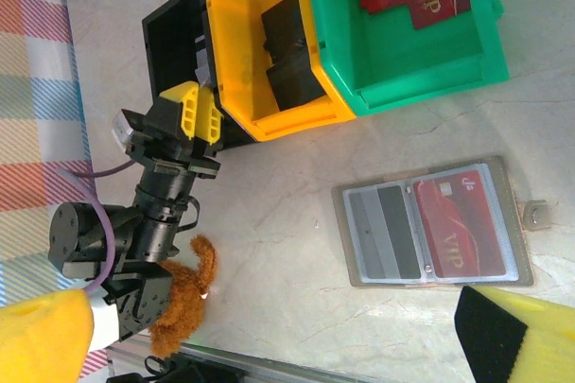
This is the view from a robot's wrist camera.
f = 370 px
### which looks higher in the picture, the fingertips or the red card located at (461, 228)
the red card located at (461, 228)

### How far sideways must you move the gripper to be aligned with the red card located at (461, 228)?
right 159 mm

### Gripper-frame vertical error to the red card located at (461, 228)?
down 109 mm

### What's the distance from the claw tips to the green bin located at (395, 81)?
250 mm

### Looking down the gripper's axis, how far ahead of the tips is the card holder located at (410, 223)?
209 mm

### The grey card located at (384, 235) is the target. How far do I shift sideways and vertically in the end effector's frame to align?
right 107 mm / down 138 mm

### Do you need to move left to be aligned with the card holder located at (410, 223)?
nope

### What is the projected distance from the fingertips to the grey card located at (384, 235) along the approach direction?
218 mm

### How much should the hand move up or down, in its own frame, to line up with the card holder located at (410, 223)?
down 120 mm

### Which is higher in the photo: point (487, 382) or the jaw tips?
the jaw tips

